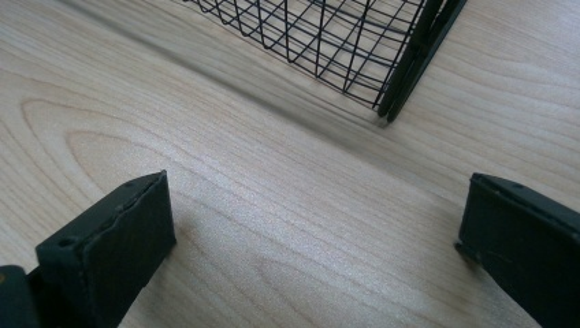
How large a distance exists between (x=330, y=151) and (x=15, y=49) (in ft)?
0.66

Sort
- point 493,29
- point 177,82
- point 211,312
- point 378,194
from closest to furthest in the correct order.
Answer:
point 211,312, point 378,194, point 177,82, point 493,29

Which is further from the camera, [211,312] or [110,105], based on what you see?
[110,105]

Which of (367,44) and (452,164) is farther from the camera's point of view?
(367,44)

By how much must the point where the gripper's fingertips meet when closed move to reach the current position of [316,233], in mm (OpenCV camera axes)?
(3, 24, 20)

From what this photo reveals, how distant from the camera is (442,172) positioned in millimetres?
149

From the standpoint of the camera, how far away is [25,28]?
19.1cm

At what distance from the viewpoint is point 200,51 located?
18.4 cm

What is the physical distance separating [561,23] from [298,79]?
0.19 metres

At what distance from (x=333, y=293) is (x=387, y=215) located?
0.04 meters

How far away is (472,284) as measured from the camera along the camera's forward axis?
0.12m

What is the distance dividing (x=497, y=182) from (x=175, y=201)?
0.12 meters

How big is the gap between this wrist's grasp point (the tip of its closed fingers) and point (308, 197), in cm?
3.0

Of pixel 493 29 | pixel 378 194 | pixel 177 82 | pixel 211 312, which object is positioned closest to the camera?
pixel 211 312

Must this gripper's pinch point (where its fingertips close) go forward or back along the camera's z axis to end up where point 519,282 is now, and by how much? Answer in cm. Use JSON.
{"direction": "back", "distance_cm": 3.6}

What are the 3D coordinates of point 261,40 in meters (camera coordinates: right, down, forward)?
(-0.017, -0.077, 0.185)

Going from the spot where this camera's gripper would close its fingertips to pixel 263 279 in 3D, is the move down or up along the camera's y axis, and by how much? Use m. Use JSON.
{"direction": "down", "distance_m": 0.042}

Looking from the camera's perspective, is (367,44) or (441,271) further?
(367,44)

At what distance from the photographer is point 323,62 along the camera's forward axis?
0.602 ft

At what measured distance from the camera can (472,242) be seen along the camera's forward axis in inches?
3.62

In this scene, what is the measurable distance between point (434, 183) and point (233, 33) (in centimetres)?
15.1

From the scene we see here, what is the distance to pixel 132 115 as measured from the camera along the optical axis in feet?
0.52

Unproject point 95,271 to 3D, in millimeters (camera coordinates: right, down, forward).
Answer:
(-38, 21, 58)

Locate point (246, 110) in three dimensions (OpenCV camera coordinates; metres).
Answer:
(-0.023, -0.029, 0.163)

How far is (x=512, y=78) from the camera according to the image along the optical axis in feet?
0.59

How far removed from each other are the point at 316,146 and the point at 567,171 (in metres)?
0.13

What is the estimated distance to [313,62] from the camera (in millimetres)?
176
